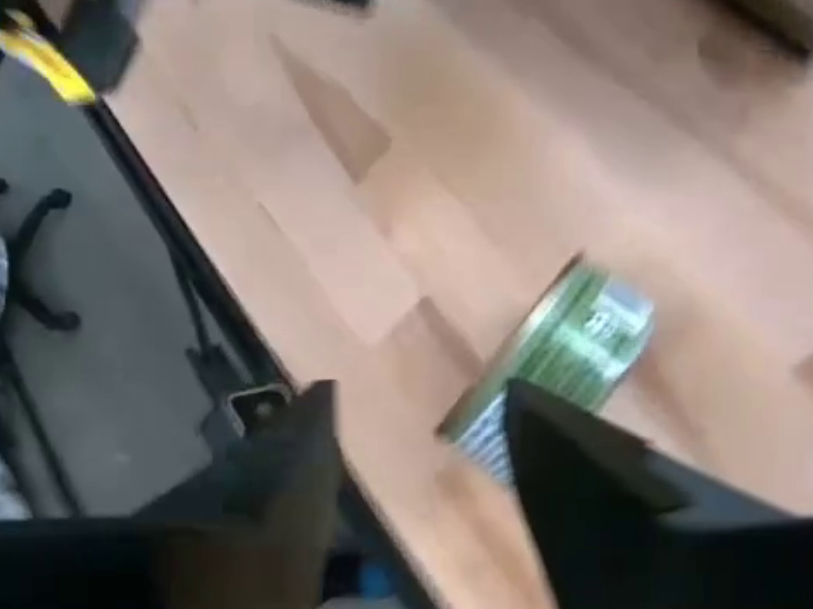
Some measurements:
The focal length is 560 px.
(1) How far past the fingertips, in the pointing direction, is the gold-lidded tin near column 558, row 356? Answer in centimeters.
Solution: 6.1 centimeters
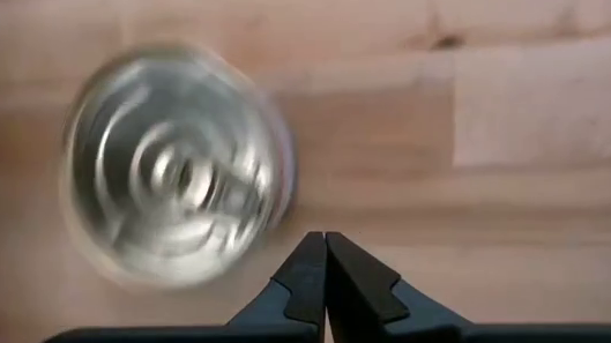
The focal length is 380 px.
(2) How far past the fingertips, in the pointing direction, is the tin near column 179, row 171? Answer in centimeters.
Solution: 3.0 centimeters
